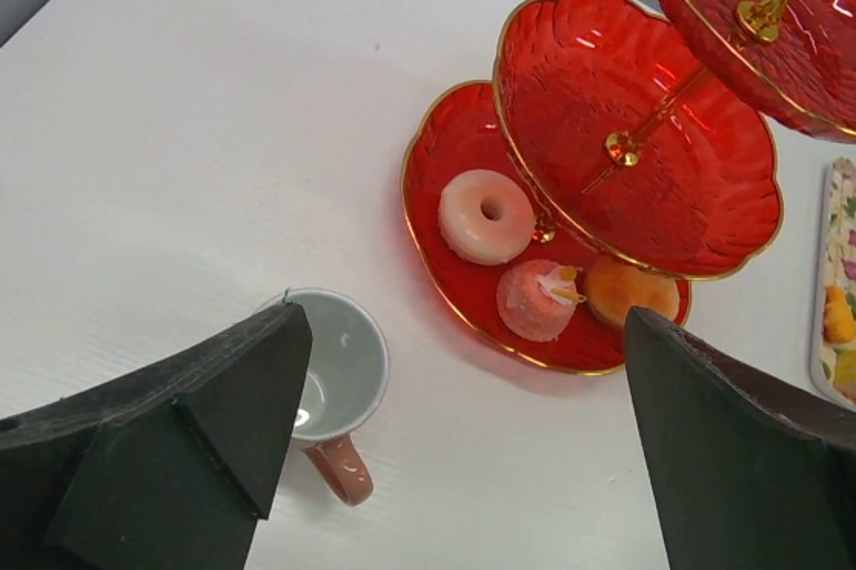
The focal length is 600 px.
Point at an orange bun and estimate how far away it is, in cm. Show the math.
Location: (617, 286)
Endpoints: (584, 283), (675, 314)
Apparent span = √((675 − 584)² + (314 − 283)²) = 96 px
Actual span ≈ 6.7 cm
Depth = focal length × actual span ÷ apparent span = 600 × 6.7 ÷ 96 = 41.9 cm
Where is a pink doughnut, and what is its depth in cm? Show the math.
Location: (486, 214)
Endpoints: (450, 182), (520, 253)
Apparent span = √((520 − 450)² + (253 − 182)²) = 100 px
Actual span ≈ 6.8 cm
Depth = focal length × actual span ÷ apparent span = 600 × 6.8 ÷ 100 = 40.8 cm
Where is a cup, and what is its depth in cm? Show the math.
Location: (346, 381)
Endpoints: (316, 289), (362, 501)
Apparent span = √((362 − 316)² + (501 − 289)²) = 217 px
Actual span ≈ 10.0 cm
Depth = focal length × actual span ÷ apparent span = 600 × 10.0 ÷ 217 = 27.6 cm
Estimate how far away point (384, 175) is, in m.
0.430
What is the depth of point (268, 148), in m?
0.403
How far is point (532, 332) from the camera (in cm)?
40.3
